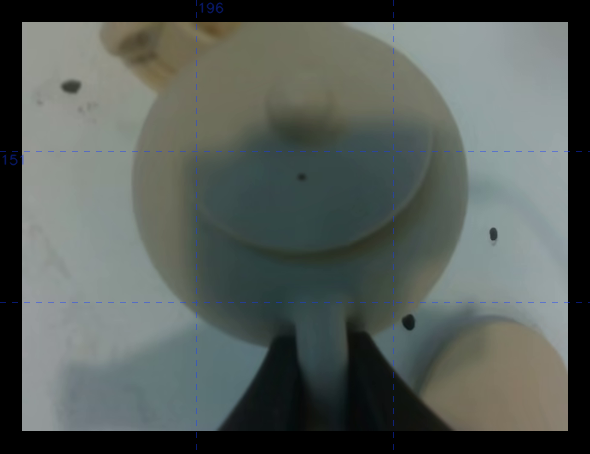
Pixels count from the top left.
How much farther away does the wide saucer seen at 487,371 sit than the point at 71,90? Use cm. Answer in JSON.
{"result_cm": 5.3}
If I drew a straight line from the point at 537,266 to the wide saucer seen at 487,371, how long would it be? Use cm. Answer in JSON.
{"result_cm": 9.0}
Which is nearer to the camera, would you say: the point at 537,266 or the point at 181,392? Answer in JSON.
{"result": "point at 181,392"}
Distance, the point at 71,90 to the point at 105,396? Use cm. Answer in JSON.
{"result_cm": 12.1}
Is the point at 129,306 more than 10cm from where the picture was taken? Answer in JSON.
{"result": true}
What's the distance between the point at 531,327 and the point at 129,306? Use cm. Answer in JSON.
{"result_cm": 23.2}
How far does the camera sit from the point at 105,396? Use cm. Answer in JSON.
{"result_cm": 20.4}
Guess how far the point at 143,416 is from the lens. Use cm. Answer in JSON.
{"result_cm": 21.0}
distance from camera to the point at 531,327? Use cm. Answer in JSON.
{"result_cm": 31.2}
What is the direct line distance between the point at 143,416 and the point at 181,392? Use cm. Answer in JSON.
{"result_cm": 1.7}
